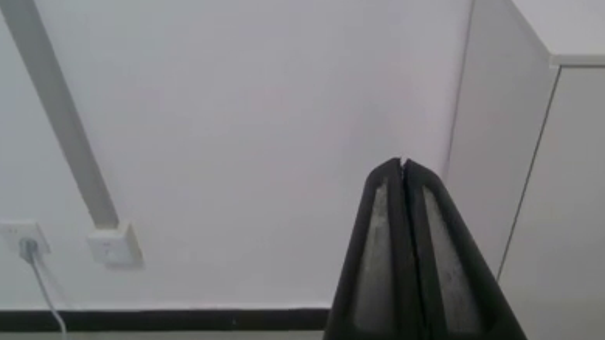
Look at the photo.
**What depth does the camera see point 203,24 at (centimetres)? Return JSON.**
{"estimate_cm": 64.7}

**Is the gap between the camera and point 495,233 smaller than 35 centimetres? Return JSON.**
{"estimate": false}

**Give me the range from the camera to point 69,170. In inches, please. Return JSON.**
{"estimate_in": 30.1}

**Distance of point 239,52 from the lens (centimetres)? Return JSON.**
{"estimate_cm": 66.5}

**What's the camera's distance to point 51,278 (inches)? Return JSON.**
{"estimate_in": 35.6}

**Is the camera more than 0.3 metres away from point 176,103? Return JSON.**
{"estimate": true}

